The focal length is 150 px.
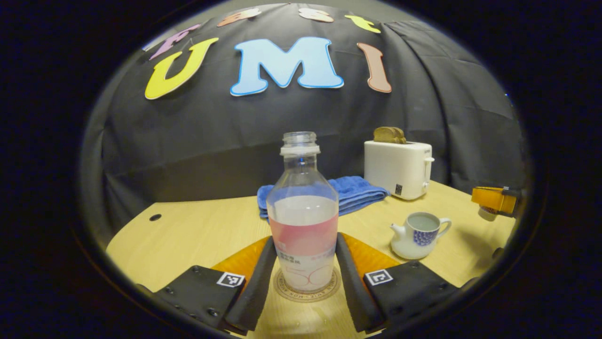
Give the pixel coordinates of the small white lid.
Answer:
(487, 213)

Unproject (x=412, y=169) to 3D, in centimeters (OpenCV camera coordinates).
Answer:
(27.4, -1.4, 30.0)

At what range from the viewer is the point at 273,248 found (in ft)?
0.400

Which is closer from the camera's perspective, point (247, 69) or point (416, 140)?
point (247, 69)

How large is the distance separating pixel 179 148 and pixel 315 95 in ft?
1.670

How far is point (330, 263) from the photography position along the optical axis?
0.121 m

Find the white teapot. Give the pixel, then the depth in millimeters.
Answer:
(418, 235), 135 millimeters

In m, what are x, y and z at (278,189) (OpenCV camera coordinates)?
(-0.018, 0.013, 0.112)

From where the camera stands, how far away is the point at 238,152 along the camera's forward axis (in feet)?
1.414

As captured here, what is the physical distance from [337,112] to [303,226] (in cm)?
44.7

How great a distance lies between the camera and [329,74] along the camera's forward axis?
0.400 meters

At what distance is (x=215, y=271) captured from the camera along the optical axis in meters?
0.064

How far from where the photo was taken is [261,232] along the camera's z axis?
27.9 cm

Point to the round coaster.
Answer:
(306,296)

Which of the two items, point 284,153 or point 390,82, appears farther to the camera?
point 390,82

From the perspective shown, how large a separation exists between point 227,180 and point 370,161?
46.2cm

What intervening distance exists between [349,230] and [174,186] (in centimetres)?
61.1

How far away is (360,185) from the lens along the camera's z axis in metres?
0.412

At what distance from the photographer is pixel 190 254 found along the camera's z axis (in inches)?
7.37

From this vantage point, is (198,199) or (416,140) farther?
(416,140)

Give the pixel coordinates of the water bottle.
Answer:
(304,221)
